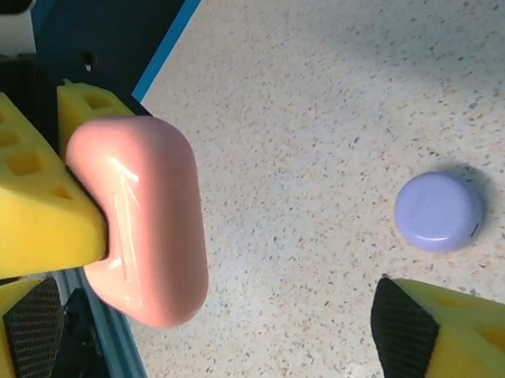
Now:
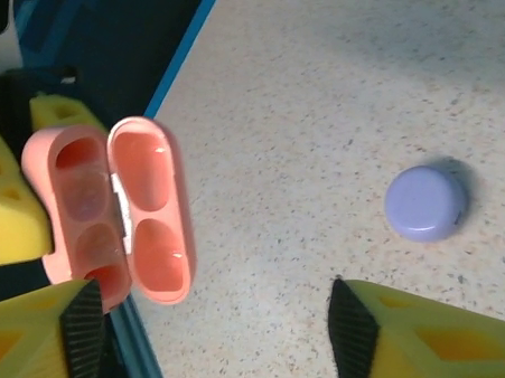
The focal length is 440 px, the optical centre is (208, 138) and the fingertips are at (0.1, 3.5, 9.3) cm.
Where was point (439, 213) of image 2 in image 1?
[455, 222]
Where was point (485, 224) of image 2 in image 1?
[502, 237]
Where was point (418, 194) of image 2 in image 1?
[432, 200]
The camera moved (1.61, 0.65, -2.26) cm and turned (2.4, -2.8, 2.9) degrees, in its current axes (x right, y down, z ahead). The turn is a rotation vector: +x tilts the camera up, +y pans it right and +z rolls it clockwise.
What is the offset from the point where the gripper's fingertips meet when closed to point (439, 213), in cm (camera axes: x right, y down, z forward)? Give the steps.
In image 1: (455, 222)
Lens distortion: small
With the camera's turn undone = (455, 222) rotated by (-2.4, 2.8, -2.9) degrees = (491, 230)
Parallax in x = 491 − 439 = 52 px
Pixels from centre = 491 − 208 = 283 px
Depth = (focal length × move right − pixels from centre × move ahead) ÷ parallax = (440 × 1.61 − 283 × (-2.26)) ÷ 52 = (708.4 − (-639.58)) ÷ 52 = 1347.98 ÷ 52 = 25.9 cm
Right of the camera ≈ 13.7 cm
Down from the camera ≈ 4.4 cm
Offset = (right, down, depth) − fingertips = (13.7, 4.4, 25.9) − (0.1, 3.5, 9.3) = (13.6, 0.9, 16.6) cm
If I closed now, would that point be between the fingertips? no
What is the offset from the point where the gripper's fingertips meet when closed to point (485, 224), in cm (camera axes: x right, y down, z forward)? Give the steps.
In image 1: (502, 237)
Lens distortion: small
With the camera's turn undone = (502, 237) rotated by (-2.4, 2.8, -2.9) degrees = (543, 244)
Parallax in x = 543 − 485 = 58 px
Pixels from centre = 543 − 208 = 335 px
Depth = (focal length × move right − pixels from centre × move ahead) ÷ parallax = (440 × 1.61 − 335 × (-2.26)) ÷ 58 = (708.4 − (-757.1)) ÷ 58 = 1465.5 ÷ 58 = 25.3 cm
Right of the camera ≈ 16.2 cm
Down from the camera ≈ 5.0 cm
Offset = (right, down, depth) − fingertips = (16.2, 5.0, 25.3) − (0.1, 3.5, 9.3) = (16.1, 1.5, 16.0) cm
If I closed now, would that point be between the fingertips? no
